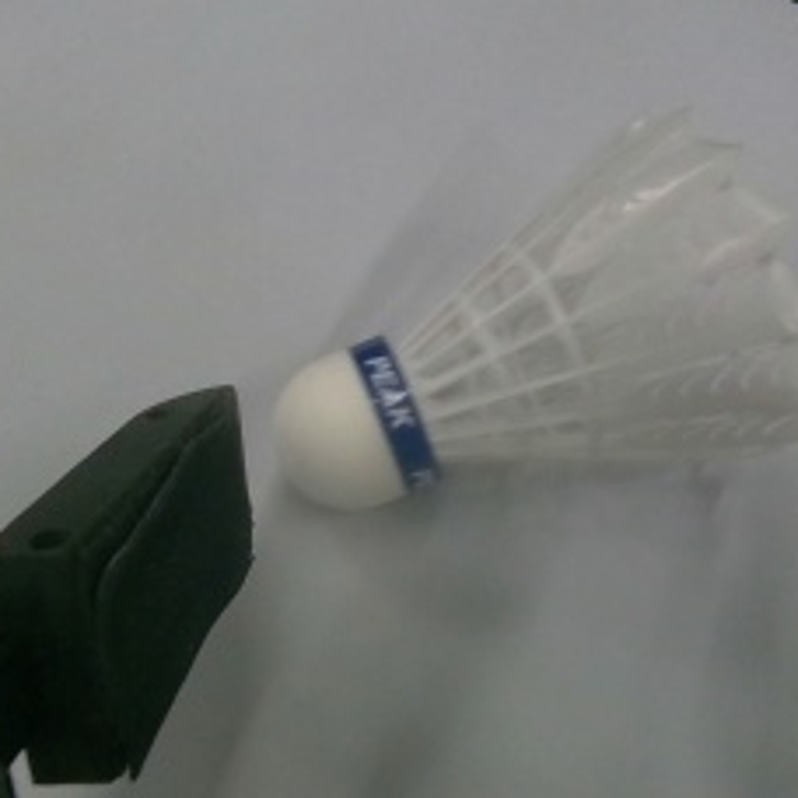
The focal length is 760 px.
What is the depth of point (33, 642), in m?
0.062
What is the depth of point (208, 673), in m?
0.114
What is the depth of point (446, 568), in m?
0.131
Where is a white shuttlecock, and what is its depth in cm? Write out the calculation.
Pixel: (610, 351)
Edge pixels: (285, 390), (781, 266)
Apparent span = sqrt((781 - 285)**2 + (390 - 266)**2) = 511 px
Actual span ~ 7.6 cm
Depth = focal length * actual span / apparent span = 760 * 7.6 / 511 = 11.3 cm
